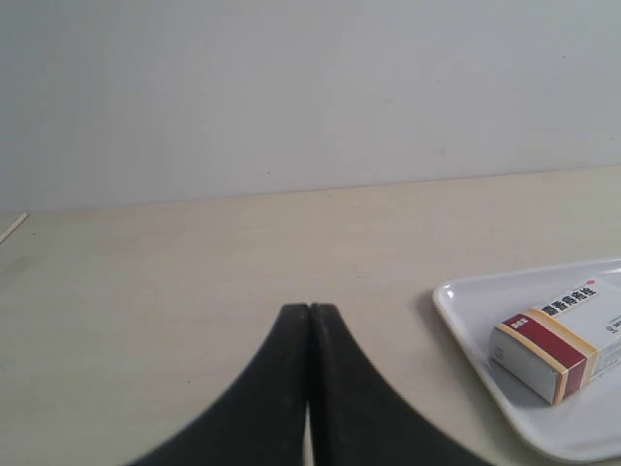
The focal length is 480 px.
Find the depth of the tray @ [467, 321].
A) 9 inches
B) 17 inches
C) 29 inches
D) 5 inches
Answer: B)
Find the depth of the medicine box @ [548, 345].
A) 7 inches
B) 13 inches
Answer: B)
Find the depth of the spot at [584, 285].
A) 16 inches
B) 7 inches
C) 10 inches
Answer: A)
